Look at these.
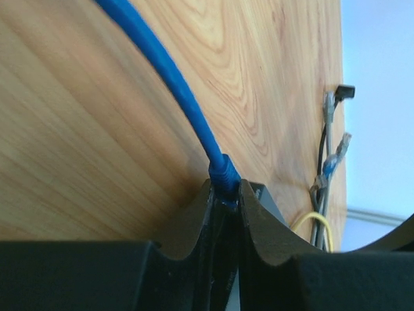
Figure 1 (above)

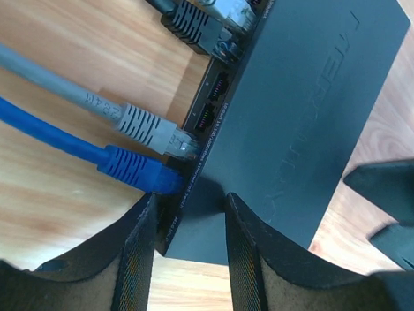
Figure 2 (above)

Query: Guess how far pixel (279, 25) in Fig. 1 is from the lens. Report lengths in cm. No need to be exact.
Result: 22
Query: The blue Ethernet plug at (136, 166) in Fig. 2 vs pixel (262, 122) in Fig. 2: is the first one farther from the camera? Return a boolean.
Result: False
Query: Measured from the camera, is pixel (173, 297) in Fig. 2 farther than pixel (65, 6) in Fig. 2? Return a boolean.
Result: True
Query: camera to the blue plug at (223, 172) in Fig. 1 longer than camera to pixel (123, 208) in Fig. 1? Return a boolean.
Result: True
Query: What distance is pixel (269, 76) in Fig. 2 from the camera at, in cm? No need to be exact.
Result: 14
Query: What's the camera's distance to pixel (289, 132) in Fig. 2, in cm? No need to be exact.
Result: 16
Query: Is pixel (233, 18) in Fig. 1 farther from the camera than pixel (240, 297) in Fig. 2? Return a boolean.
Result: True
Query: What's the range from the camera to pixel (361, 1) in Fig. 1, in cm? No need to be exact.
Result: 42
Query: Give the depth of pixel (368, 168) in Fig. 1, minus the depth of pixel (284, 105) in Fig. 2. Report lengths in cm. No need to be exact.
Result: 58
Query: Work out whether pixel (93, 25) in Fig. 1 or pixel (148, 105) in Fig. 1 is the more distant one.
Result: pixel (148, 105) in Fig. 1
